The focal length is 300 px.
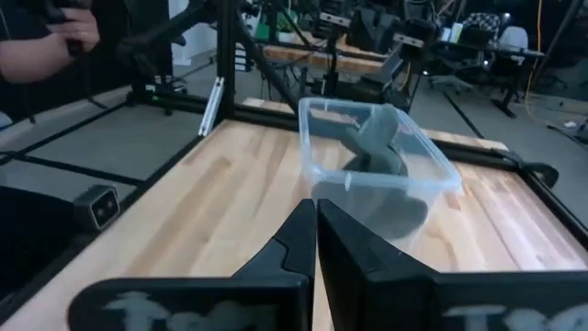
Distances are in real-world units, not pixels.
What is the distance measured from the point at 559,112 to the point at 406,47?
5106 mm

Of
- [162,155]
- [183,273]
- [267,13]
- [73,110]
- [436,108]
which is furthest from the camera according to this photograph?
[436,108]

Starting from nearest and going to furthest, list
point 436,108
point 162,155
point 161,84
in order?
1. point 161,84
2. point 162,155
3. point 436,108

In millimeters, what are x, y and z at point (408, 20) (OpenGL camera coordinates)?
(183, 230, -469)

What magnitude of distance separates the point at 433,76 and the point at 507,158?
446.3cm

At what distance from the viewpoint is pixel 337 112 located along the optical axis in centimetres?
53.0

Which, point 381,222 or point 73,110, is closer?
point 381,222

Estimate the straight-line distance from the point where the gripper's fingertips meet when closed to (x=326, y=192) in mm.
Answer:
236

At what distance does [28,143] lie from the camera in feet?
7.599

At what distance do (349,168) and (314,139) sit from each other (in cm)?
35.8

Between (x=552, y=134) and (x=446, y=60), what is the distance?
1.752m

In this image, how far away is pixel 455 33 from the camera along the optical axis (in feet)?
12.266

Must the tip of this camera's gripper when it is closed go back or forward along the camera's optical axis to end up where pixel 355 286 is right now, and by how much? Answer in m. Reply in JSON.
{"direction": "back", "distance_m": 0.044}

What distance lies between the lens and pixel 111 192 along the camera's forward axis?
413 mm

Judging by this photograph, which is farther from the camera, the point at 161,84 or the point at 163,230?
the point at 161,84

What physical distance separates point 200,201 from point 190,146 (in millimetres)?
196

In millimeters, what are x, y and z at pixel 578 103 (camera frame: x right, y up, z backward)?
(4012, 881, -4149)

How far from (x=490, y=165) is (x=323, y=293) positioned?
577 millimetres

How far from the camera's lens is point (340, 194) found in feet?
1.127

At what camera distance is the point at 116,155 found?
2.295 meters

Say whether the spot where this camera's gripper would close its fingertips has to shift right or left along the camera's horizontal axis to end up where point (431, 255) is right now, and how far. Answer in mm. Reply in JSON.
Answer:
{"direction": "right", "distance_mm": 197}

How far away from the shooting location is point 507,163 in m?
0.705

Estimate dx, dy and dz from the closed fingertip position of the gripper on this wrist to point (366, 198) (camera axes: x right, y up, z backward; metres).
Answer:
(0.074, -0.018, -0.235)

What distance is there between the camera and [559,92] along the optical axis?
4.193 m

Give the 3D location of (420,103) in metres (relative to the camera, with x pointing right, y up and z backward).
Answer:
(1.660, 0.816, -3.864)

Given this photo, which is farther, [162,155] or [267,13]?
[162,155]

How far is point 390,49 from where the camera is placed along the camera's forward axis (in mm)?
467
